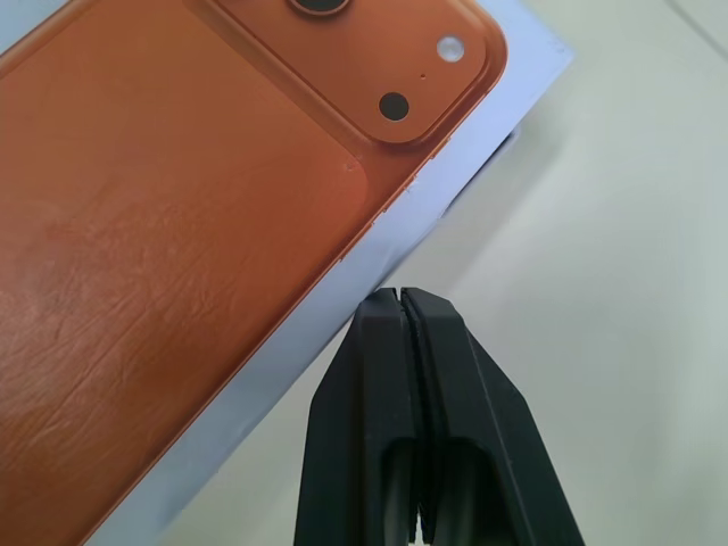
| the point at column 172, row 229 observed depth (metres) | 0.091 |
| the point at column 94, row 407 observed depth (metres) | 0.083 |
| the point at column 41, row 328 observed depth (metres) | 0.084 |
